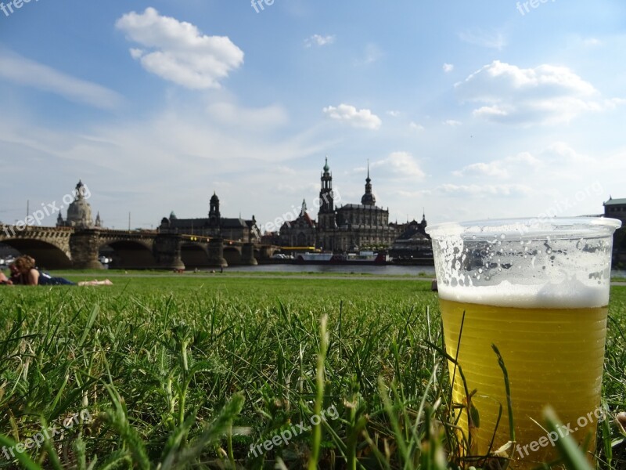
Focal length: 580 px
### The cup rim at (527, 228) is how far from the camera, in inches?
11.2in.

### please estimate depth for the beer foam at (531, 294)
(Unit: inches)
11.1in.

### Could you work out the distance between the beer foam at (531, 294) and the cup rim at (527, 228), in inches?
1.3in.

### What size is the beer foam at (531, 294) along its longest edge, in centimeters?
8.2cm.

